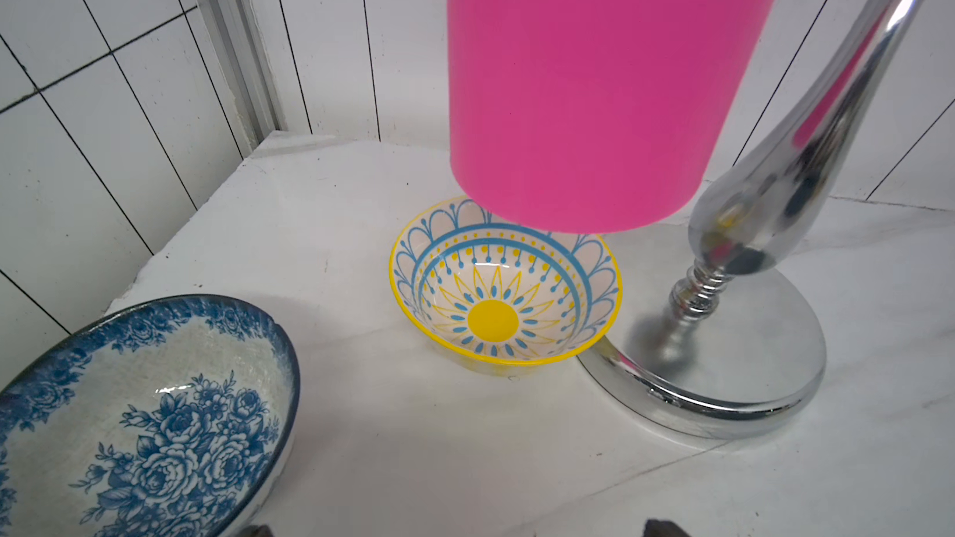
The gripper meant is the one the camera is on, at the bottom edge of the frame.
The table lamp seen at column 715, row 353 — left of the gripper or not? no
The blue floral bowl seen at column 124, row 451 — left of the gripper or not? yes
The yellow patterned bowl seen at column 503, row 292 — left of the gripper or not? no
How far does the hand have to reach forward to get level with the yellow patterned bowl seen at column 503, row 292? Reply in plain English. Measured along the approach axis, the fingertips are short of the yellow patterned bowl seen at column 503, row 292 by 0.170 m.
